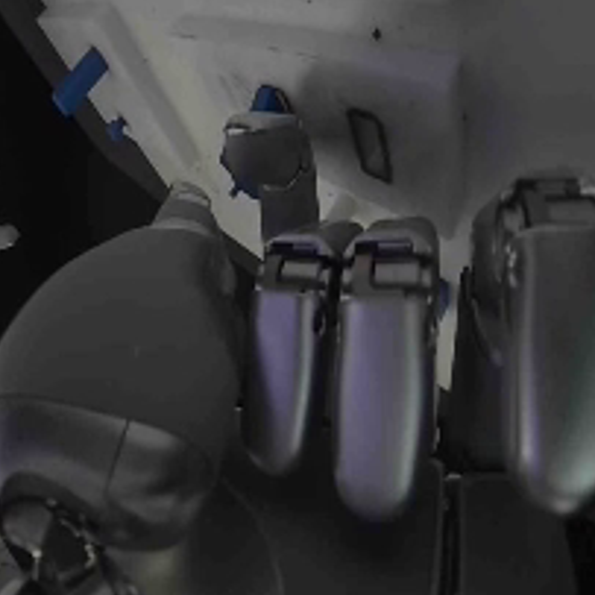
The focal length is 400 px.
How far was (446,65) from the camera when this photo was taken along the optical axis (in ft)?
0.263

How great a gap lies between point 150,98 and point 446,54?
0.596 ft

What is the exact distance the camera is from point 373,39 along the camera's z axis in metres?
0.091

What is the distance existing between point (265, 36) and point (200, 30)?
34mm

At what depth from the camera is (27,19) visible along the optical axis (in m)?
0.341

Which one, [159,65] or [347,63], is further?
[159,65]

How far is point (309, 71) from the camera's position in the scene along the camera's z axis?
104 millimetres

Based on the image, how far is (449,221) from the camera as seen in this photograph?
0.114m

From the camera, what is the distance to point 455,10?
2.81 inches

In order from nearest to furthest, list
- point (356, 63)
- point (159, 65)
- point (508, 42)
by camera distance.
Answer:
point (508, 42), point (356, 63), point (159, 65)

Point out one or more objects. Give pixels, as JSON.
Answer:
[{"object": "block", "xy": [268, 104]}]

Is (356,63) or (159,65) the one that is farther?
(159,65)

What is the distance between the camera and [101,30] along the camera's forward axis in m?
0.173

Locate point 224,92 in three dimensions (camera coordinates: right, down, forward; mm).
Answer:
(-28, -64, 146)

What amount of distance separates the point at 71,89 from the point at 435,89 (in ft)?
0.679

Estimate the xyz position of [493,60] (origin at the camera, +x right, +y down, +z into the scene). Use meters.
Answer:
(0.044, -0.038, 0.074)

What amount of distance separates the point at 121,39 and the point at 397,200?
6.39 inches

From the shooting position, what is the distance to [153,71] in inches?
7.87
